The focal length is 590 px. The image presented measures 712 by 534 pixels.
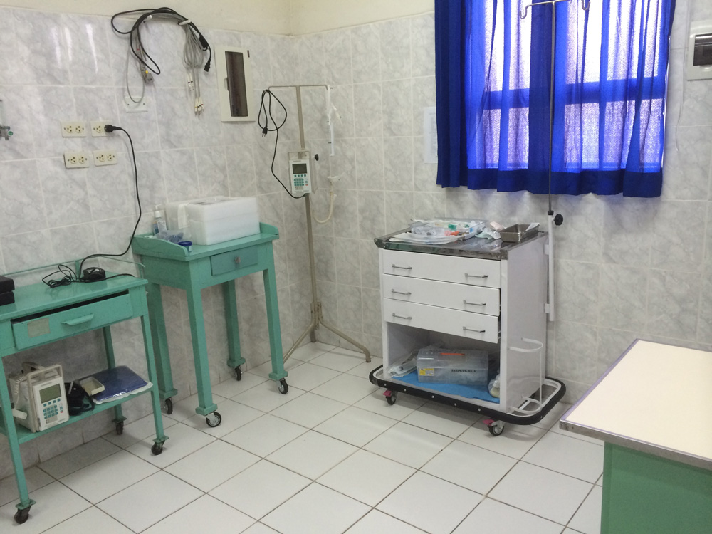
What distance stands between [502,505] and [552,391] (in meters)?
0.91

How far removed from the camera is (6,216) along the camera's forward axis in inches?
103

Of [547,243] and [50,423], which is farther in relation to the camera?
[547,243]

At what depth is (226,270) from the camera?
3010 mm

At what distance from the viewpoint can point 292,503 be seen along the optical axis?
242 centimetres

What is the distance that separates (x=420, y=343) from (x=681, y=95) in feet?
5.94

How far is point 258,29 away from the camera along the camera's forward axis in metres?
3.62

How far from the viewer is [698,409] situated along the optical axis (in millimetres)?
1388

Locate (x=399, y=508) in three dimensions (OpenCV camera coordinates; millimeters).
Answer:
(171, 959, 2357)

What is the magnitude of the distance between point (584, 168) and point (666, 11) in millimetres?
719

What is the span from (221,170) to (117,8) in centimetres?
99

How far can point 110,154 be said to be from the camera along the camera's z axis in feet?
9.62

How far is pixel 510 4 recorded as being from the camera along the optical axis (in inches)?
112

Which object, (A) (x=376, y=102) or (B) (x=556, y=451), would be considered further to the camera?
(A) (x=376, y=102)

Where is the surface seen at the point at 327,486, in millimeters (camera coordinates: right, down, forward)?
(-123, 935, 2523)

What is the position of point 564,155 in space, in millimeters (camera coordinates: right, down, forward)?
(992, -531, 2824)

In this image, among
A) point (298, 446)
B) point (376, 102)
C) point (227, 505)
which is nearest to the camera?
point (227, 505)

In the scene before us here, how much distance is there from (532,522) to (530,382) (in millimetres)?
901

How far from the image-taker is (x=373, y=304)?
152 inches

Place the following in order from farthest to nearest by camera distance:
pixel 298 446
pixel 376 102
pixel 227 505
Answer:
pixel 376 102
pixel 298 446
pixel 227 505

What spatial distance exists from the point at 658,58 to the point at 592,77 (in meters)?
0.29

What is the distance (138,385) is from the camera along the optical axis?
9.04 ft

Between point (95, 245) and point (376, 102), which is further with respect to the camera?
point (376, 102)
